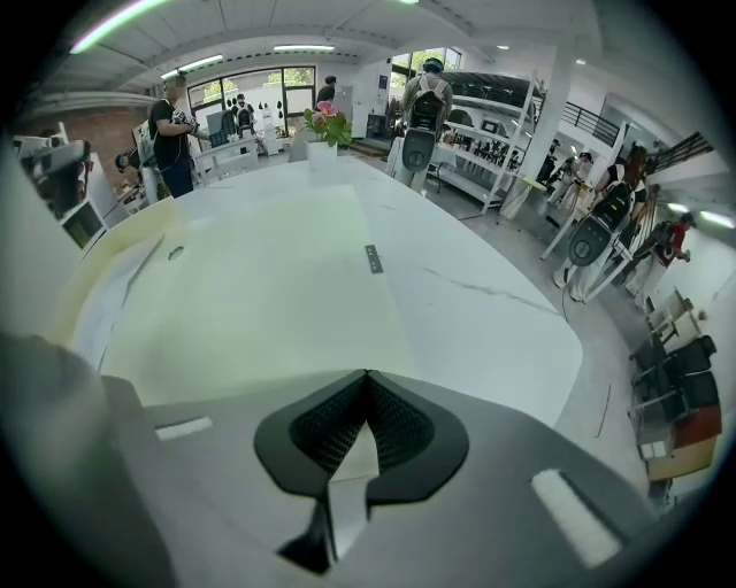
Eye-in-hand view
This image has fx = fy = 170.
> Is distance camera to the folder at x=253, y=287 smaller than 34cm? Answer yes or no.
yes
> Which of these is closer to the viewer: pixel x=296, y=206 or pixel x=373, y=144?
pixel x=296, y=206
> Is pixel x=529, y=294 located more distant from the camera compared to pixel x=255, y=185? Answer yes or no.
no
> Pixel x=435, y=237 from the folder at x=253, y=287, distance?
~23.2cm
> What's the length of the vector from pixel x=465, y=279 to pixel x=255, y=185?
~44.5cm
